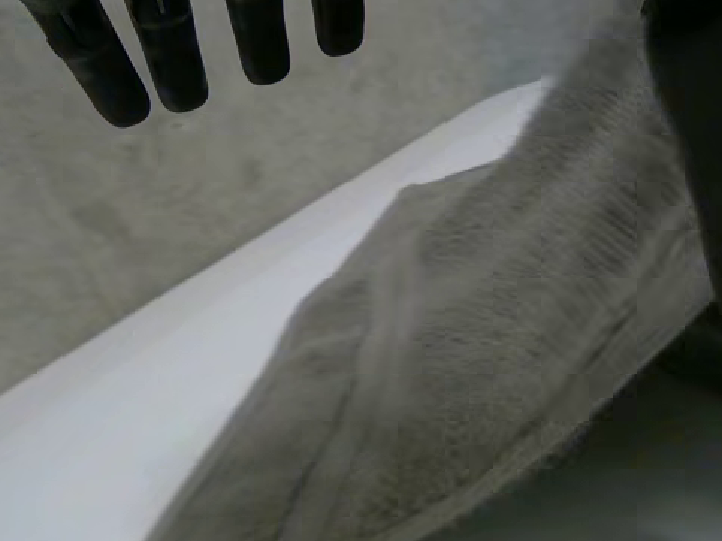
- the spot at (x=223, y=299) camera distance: 51.0 centimetres.
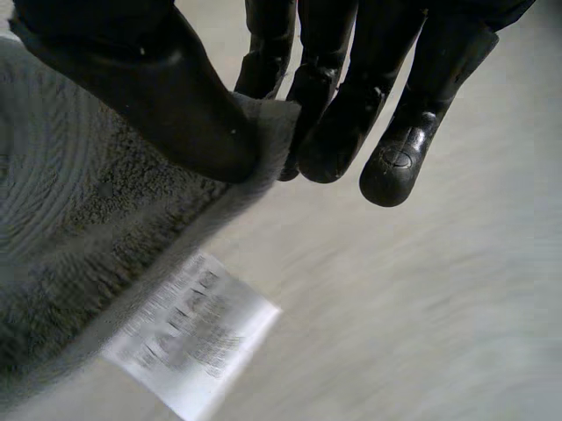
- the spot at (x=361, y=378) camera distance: 54.2 centimetres.
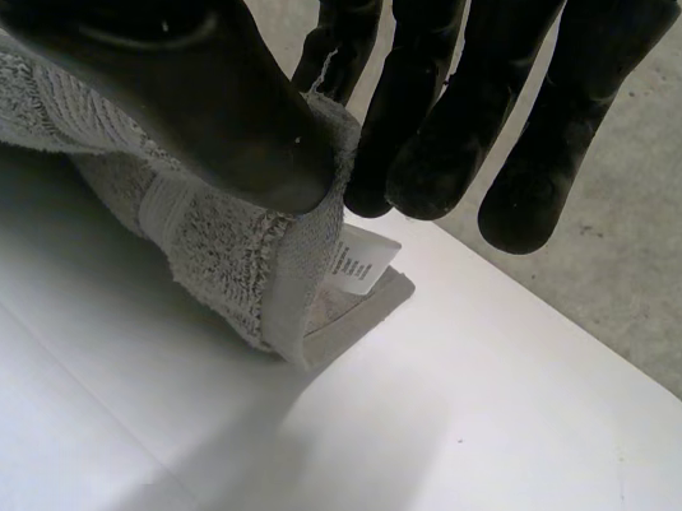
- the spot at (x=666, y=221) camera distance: 57.2 centimetres.
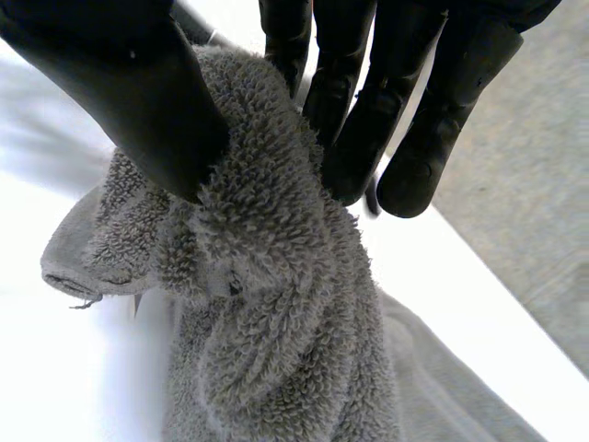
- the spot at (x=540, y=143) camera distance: 66.0 centimetres.
